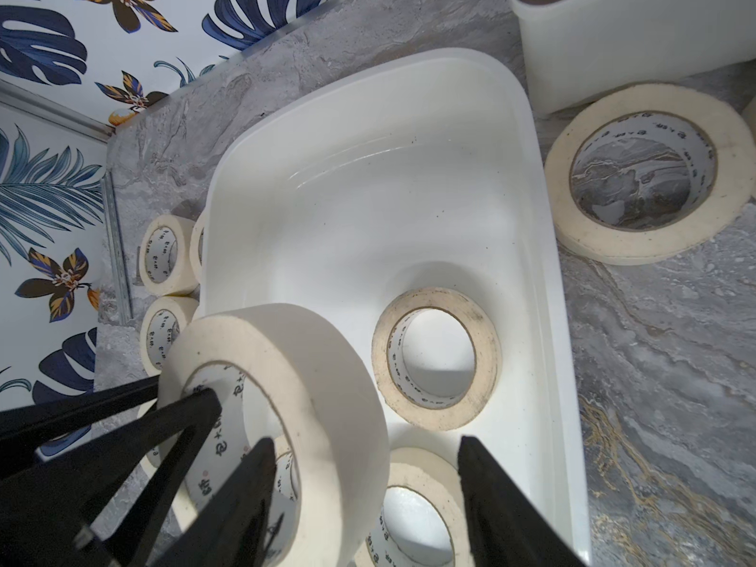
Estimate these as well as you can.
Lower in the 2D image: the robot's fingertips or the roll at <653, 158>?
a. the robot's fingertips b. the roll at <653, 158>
a
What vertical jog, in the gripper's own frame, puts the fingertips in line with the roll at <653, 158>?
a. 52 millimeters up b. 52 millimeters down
a
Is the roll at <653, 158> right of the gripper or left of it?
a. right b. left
a
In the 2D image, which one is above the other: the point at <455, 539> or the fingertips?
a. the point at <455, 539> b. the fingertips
b
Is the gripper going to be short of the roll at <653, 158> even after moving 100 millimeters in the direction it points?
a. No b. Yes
b
